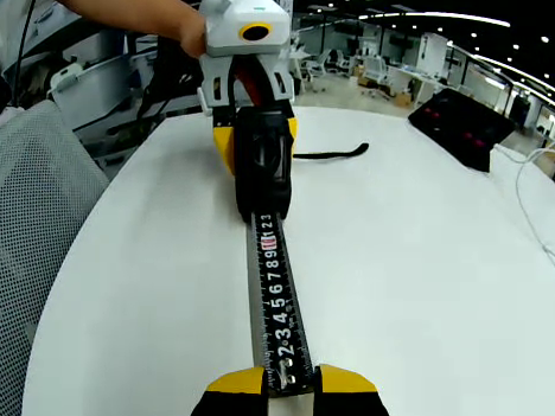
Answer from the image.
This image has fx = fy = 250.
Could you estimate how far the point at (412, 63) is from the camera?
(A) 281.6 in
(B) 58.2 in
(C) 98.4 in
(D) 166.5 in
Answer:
(D) 166.5 in
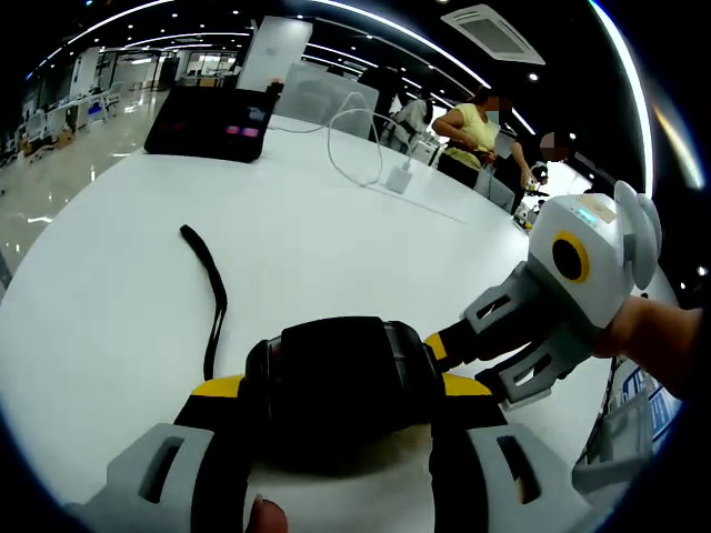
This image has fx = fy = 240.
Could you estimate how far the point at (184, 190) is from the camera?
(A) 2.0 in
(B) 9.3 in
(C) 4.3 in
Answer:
(B) 9.3 in
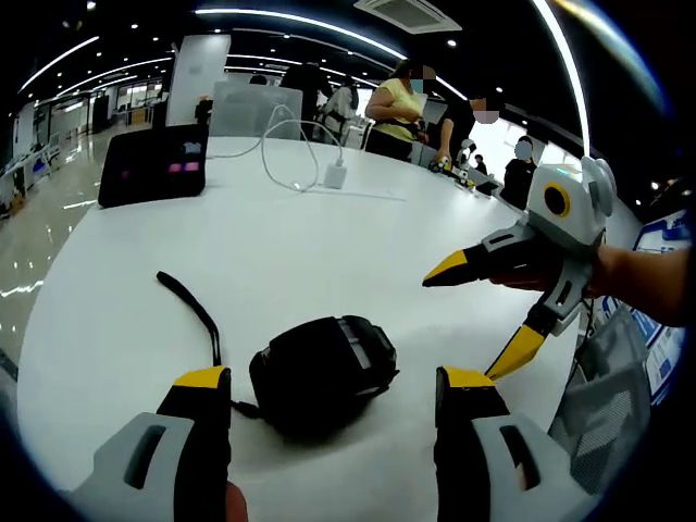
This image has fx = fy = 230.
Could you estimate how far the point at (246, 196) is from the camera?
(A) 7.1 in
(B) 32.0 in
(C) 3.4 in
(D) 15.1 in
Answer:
(D) 15.1 in
